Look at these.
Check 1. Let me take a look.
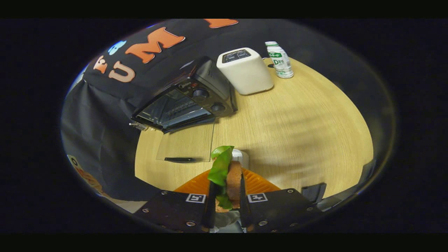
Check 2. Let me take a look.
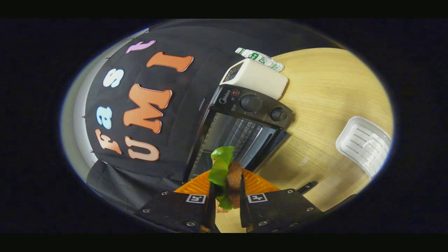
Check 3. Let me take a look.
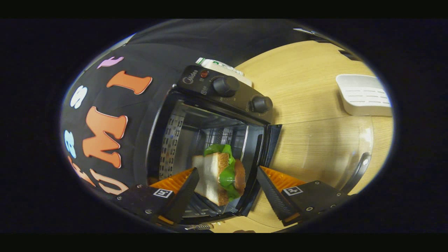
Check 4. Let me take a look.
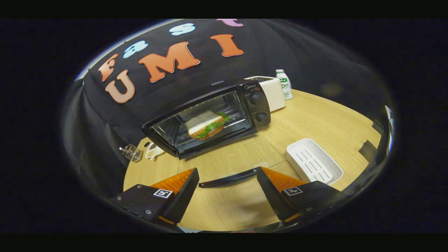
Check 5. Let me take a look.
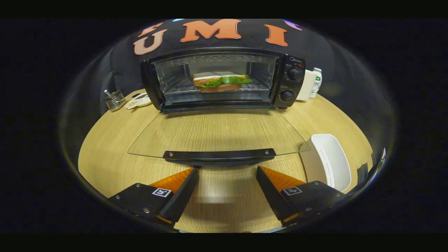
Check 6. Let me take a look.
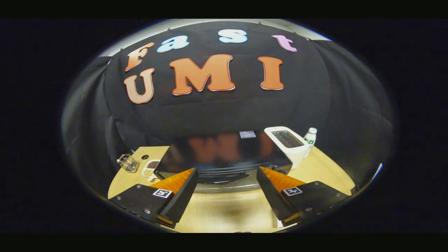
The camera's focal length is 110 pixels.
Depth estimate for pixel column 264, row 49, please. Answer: 19.0in
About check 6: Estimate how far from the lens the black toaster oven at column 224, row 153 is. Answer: 13.0in
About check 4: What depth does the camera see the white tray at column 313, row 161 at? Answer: 7.7in
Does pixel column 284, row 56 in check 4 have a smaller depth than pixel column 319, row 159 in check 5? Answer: no
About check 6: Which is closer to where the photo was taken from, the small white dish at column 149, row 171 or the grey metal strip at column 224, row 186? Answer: the grey metal strip
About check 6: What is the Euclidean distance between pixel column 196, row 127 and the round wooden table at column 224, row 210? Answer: 22.2in
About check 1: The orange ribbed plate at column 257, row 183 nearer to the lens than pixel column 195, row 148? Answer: yes
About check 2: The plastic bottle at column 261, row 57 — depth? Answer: 10.8in
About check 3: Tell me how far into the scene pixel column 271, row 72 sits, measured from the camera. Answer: 10.3in
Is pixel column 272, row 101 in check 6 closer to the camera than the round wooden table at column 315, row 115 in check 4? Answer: no
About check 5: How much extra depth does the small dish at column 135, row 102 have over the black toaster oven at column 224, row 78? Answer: 5.1in
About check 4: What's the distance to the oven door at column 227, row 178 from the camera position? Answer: 9.6in
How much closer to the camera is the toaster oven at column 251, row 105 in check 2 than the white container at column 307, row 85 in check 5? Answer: 3.6in
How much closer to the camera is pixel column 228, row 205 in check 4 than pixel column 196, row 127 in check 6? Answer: 20.2in
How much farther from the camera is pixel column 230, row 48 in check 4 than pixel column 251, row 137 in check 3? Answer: 12.9in
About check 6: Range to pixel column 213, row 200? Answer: 13.1in
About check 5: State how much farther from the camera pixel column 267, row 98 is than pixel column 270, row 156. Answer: 4.4in
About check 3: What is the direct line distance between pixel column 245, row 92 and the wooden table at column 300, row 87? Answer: 4.9in
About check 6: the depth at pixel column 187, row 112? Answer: 26.1in
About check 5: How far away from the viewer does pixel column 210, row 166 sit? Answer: 6.7in
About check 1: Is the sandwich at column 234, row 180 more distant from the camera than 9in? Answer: no
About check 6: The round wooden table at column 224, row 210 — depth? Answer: 11.5in
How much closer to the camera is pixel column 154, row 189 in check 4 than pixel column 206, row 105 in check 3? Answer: 3.1in
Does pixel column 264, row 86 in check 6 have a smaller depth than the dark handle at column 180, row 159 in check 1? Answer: no
